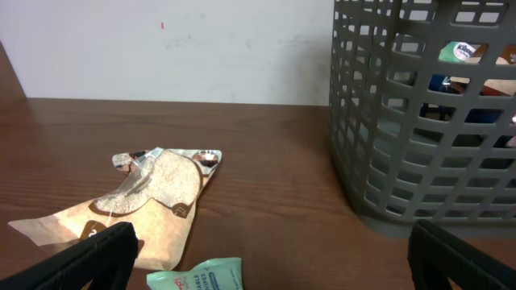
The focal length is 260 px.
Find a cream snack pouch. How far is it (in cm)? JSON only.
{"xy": [151, 202], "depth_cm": 30.9}
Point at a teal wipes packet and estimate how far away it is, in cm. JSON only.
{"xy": [215, 275], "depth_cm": 22.6}
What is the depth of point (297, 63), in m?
0.561
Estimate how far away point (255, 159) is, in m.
0.429
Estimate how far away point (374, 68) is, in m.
0.230
